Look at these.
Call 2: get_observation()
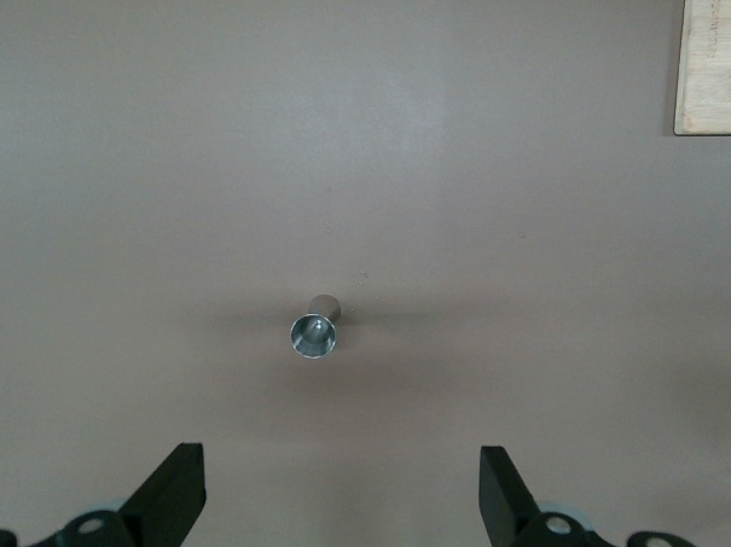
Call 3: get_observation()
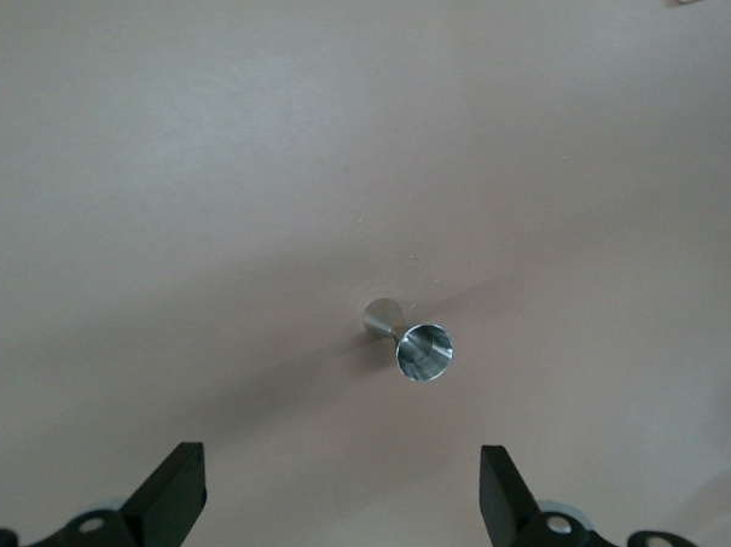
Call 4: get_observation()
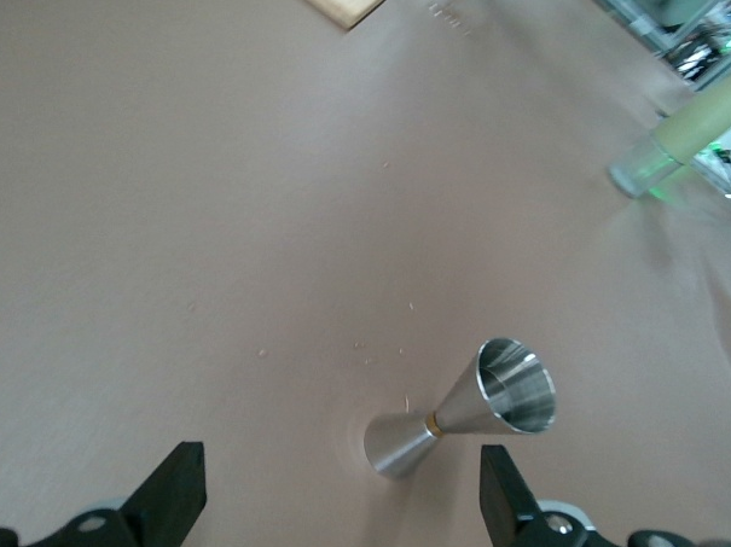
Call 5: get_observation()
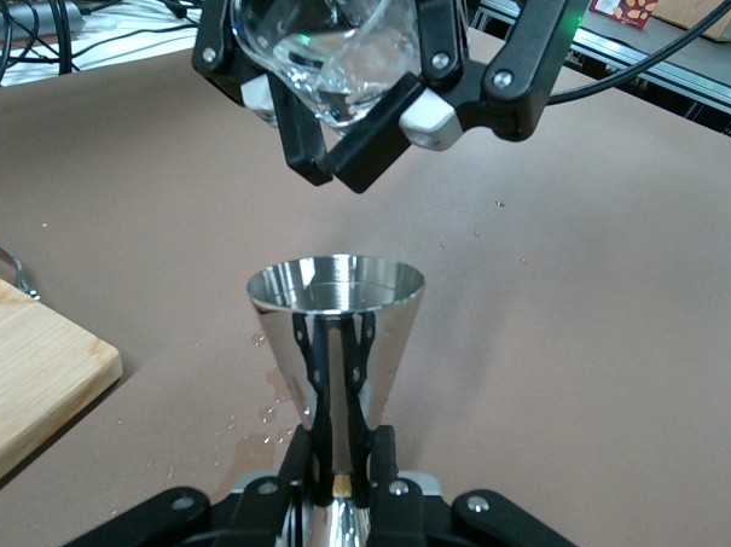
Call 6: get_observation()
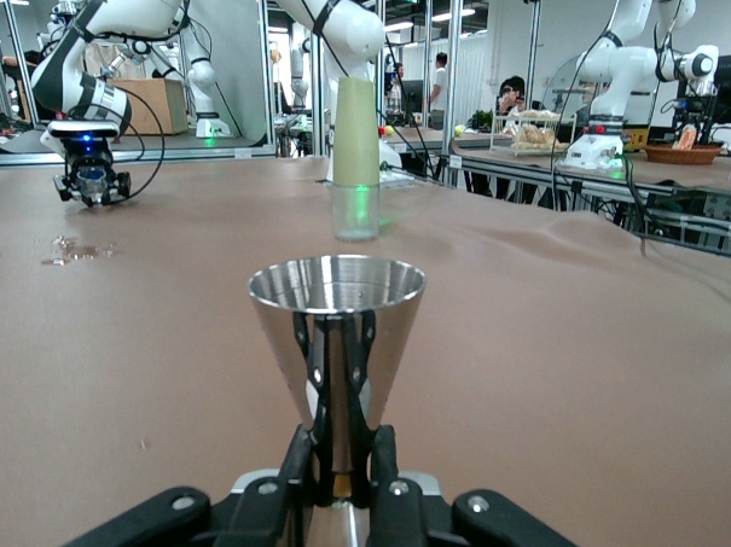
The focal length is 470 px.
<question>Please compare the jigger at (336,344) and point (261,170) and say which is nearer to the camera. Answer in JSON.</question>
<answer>{"estimate": "jigger at (336,344)"}</answer>
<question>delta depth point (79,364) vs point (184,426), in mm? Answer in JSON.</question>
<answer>{"estimate_mm": 74}</answer>
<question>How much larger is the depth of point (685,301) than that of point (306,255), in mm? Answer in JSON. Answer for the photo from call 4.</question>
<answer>{"estimate_mm": 287}</answer>
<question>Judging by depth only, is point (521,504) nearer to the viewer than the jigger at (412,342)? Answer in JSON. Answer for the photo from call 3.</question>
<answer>{"estimate": true}</answer>
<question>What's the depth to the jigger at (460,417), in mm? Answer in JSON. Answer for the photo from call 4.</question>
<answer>{"estimate_mm": 231}</answer>
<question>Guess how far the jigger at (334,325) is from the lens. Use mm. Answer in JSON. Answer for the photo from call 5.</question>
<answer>{"estimate_mm": 109}</answer>
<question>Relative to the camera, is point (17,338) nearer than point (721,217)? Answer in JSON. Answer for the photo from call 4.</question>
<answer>{"estimate": true}</answer>
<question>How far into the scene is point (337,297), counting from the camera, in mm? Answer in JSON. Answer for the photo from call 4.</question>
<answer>{"estimate_mm": 339}</answer>
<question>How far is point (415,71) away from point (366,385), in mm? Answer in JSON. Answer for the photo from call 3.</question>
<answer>{"estimate_mm": 314}</answer>
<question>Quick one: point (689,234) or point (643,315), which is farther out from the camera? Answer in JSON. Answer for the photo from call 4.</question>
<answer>{"estimate": "point (689,234)"}</answer>
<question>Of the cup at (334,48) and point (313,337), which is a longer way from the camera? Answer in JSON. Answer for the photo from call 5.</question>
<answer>{"estimate": "cup at (334,48)"}</answer>
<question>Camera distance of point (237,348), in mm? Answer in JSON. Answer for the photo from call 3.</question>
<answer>{"estimate_mm": 441}</answer>
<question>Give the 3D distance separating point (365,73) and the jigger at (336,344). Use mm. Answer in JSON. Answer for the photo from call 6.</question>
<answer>{"estimate_mm": 1119}</answer>
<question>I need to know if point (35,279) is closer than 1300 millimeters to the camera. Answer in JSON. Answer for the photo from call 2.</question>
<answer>{"estimate": true}</answer>
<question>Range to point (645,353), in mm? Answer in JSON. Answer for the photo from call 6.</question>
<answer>{"estimate_mm": 395}</answer>
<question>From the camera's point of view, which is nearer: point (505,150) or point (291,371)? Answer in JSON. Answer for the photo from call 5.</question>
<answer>{"estimate": "point (291,371)"}</answer>
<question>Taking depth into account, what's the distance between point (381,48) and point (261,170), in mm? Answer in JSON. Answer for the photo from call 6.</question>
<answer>{"estimate_mm": 589}</answer>
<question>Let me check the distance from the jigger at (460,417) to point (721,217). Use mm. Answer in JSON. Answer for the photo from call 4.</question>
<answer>{"estimate_mm": 995}</answer>
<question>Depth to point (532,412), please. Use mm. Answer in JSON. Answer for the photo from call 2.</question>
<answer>{"estimate_mm": 628}</answer>
